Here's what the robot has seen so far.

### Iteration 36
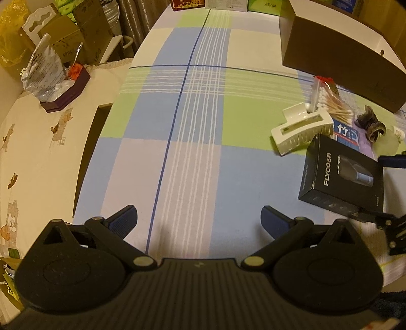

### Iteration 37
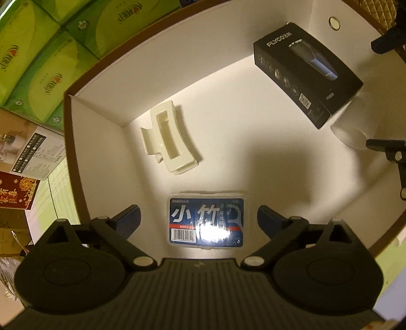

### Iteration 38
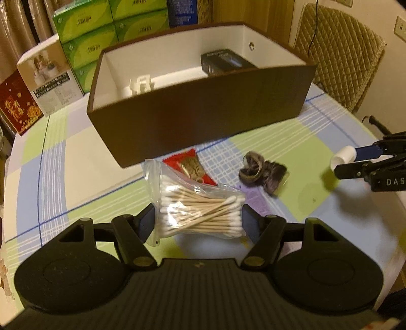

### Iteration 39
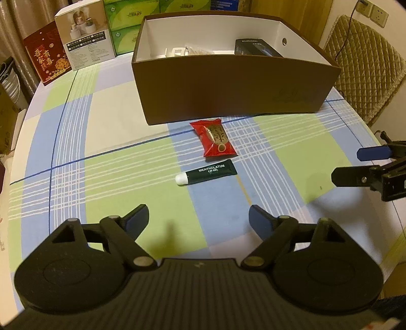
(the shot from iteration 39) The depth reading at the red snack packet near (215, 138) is 267 mm.
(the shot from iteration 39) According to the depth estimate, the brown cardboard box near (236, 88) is 267 mm from the camera.
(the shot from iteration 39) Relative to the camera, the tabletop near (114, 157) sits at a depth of 275 mm.
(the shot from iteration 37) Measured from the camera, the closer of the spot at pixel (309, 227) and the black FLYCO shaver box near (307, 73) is the spot at pixel (309, 227).
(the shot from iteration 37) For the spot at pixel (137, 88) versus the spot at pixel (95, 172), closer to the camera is the spot at pixel (95, 172).
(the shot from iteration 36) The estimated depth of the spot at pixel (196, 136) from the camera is 274 mm.
